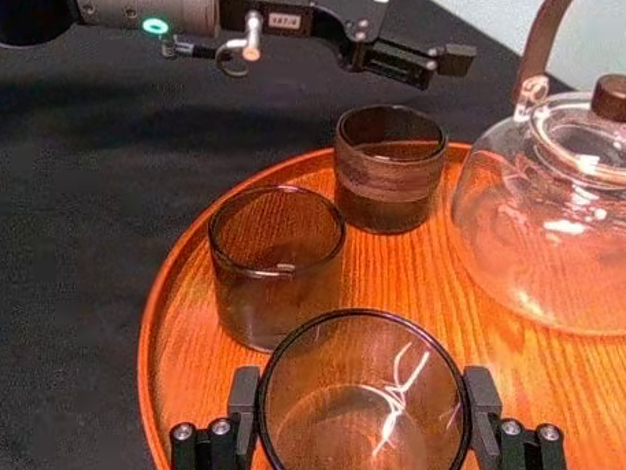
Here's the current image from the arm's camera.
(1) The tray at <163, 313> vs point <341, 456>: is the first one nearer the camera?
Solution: No.
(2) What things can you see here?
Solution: A glass teapot and three tinted glass cups on a round wooden tray, a dark surface beneath, a robot arm, and gripper fingers.
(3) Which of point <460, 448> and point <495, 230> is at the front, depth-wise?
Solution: The closer one is point <460, 448>.
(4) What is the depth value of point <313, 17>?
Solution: It's about 31.8 centimeters away.
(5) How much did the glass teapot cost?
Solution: I can't tell from the photo.
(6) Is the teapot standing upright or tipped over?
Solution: It's upright.
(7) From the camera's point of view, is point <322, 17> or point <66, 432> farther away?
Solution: Looks like point <322, 17>.
